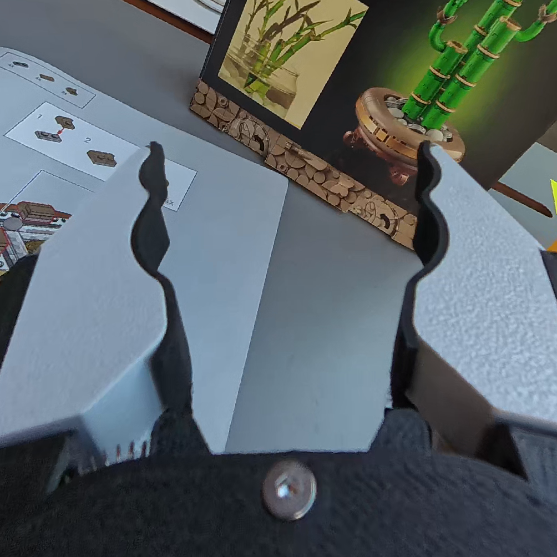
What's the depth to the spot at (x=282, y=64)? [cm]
The spot at (x=282, y=64) sits about 24.5 cm away.
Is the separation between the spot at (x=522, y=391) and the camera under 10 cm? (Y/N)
Y
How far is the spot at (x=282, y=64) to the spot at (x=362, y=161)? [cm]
Straight line: 7.7 cm.
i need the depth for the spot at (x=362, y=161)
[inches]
About 10.5 in from the camera.
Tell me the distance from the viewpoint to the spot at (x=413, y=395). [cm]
8.0 cm or so.
